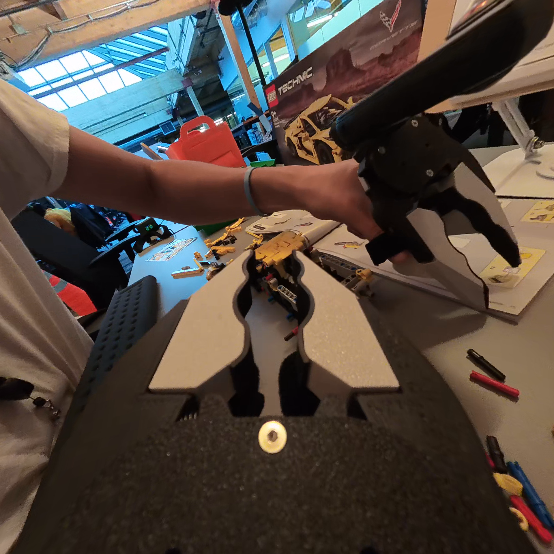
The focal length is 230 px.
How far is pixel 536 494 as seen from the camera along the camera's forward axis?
0.110 meters

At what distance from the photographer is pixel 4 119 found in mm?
235

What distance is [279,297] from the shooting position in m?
0.282

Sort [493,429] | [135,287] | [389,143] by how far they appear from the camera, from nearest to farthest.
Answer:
[493,429] → [389,143] → [135,287]

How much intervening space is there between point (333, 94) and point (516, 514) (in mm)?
585

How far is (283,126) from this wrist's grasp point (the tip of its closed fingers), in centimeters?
58.7

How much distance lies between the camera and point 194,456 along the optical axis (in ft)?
0.153

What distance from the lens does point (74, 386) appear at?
1.003ft

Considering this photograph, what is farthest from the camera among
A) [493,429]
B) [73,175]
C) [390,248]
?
[73,175]

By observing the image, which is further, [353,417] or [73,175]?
[73,175]

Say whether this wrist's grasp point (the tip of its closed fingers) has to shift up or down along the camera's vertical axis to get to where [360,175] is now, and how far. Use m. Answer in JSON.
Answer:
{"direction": "up", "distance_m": 0.065}

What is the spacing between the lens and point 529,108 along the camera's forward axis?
44.46 inches

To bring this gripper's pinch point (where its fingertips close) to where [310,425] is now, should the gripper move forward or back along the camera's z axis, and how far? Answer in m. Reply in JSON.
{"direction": "back", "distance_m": 0.101}

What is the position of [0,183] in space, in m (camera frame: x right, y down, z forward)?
(-0.302, -0.102, 0.253)

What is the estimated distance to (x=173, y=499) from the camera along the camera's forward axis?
0.041 meters

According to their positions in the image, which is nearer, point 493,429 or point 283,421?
point 283,421

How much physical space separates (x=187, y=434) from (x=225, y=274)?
0.069 m

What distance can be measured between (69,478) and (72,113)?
748.1cm

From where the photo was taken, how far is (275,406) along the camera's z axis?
0.197 meters

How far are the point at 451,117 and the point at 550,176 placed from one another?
6.994 feet

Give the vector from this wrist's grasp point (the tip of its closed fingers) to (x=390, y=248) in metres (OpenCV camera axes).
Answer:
(0.098, -0.009, 0.047)

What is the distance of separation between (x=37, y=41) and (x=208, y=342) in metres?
5.850

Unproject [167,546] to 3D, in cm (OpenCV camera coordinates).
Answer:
(-1.7, 4.3, 3.7)

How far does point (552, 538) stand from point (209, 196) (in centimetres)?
36.7

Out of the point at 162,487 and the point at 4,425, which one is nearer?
the point at 162,487

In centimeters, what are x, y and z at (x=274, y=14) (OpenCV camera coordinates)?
(-4.5, -541.6, 480.2)

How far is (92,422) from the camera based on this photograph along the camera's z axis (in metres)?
0.056
